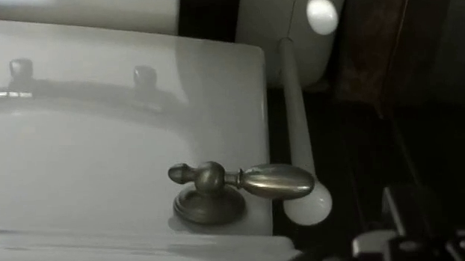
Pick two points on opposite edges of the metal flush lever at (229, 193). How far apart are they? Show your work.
Physical span ≈ 7.8 cm
Endpoints: (181, 193), (309, 193)
Apparent span = 309 - 181 = 128 px
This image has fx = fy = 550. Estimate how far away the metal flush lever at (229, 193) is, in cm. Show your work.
Distance from the camera = focal length * physical span / apparent span = 550 * 7.8 / 128 = 33.5 cm
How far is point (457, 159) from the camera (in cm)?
79.4
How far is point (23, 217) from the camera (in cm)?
31.3
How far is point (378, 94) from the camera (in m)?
0.888
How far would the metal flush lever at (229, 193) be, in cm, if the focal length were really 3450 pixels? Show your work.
Distance from the camera = focal length * physical span / apparent span = 3450 * 7.8 / 128 = 210.2 cm
